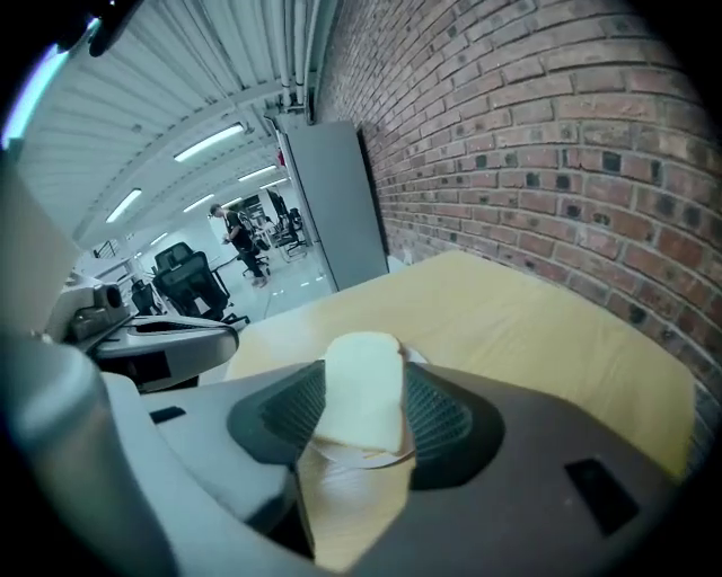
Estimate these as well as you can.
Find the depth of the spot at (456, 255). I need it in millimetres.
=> Depth: 440 millimetres.
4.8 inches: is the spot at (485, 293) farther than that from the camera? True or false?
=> true
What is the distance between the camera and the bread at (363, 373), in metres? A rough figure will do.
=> Approximately 0.17 metres.
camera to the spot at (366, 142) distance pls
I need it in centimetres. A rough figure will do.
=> Roughly 111 centimetres from the viewpoint.
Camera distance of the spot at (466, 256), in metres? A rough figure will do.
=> Estimated at 0.42 metres.
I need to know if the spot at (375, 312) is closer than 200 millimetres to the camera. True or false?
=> false
